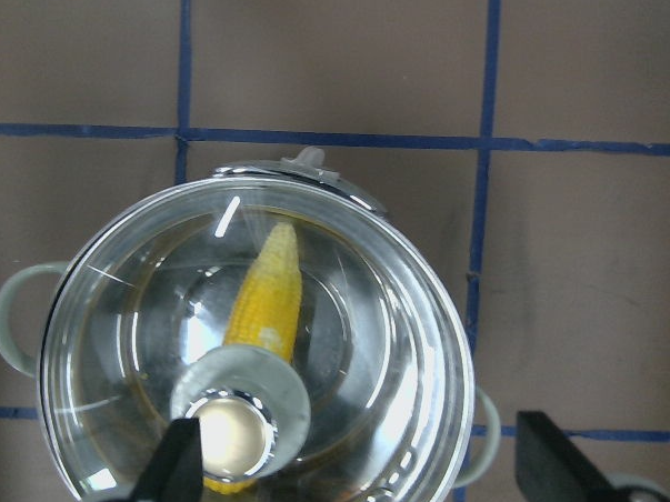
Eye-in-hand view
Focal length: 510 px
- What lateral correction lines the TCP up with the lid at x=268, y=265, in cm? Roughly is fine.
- 5 centimetres left
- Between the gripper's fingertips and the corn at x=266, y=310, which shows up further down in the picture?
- the gripper's fingertips
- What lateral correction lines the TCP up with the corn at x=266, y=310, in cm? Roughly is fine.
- 5 centimetres left
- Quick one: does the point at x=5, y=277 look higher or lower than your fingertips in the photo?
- higher
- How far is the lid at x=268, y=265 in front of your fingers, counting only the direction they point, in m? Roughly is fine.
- approximately 0.18 metres
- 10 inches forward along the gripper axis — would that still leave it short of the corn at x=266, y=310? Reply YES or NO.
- NO
